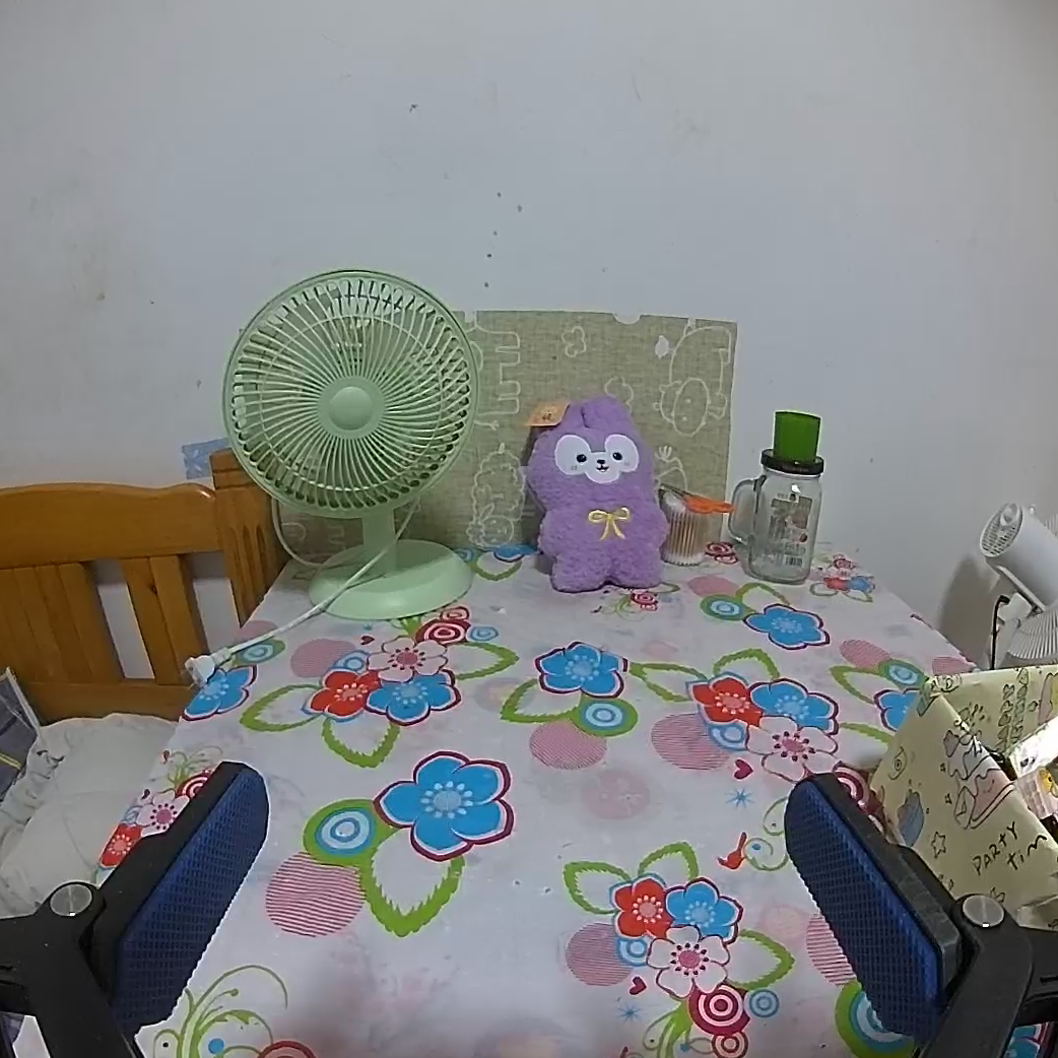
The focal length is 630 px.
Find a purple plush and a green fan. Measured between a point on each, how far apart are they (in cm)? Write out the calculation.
Purple plush: at (603, 528), depth: about 62.9 cm
Green fan: at (349, 391), depth: about 45.9 cm
Difference across the image: about 23.6 cm
Depth difference = 62.9 - 45.9 = 17.0 cm
Straight-line distance = sqrt(difference across the image^2 + depth difference^2) = sqrt(23.6^2 + 17.0^2) = 29.1 cm
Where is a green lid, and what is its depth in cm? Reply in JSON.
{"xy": [795, 427], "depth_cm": 60.3}
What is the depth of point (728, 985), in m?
0.244
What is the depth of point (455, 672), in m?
0.508
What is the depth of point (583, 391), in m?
0.706
